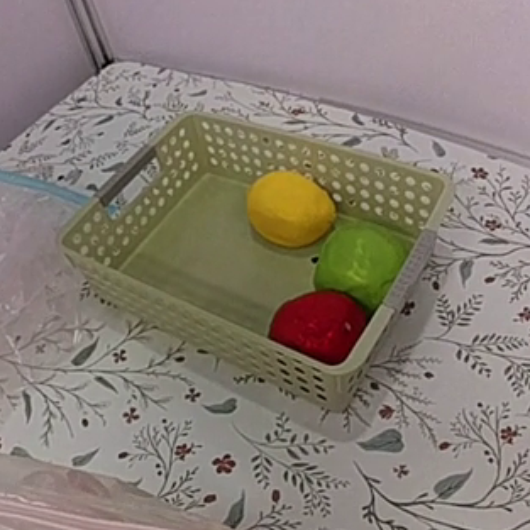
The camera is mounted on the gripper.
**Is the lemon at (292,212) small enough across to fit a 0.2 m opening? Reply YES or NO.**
YES

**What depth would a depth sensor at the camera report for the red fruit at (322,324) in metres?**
Approximately 0.399 m.

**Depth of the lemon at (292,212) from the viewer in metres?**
The depth is 0.502 m.

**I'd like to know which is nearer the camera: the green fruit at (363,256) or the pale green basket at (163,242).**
The green fruit sits closer.

